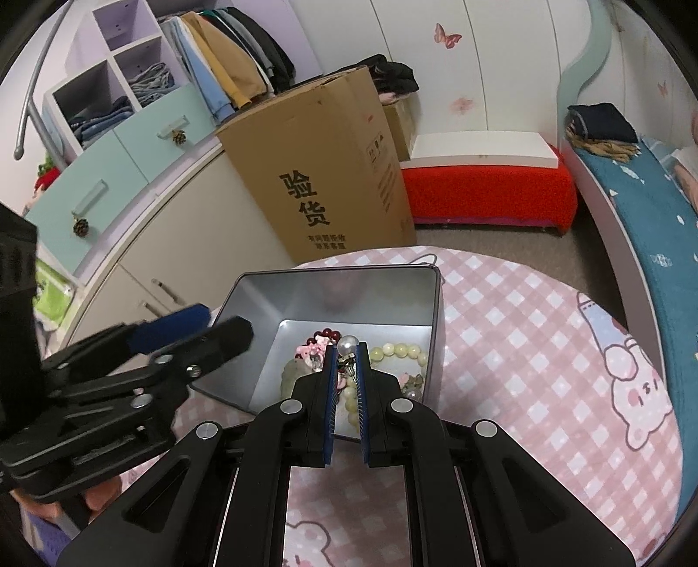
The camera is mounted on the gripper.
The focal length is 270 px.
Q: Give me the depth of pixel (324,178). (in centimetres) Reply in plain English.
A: It's about 74.4 centimeters away.
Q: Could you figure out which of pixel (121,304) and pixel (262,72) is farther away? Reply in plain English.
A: That's pixel (262,72).
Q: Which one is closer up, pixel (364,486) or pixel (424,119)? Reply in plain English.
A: It's pixel (364,486).
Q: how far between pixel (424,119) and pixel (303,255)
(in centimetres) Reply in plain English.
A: Estimated: 89.7 centimeters.
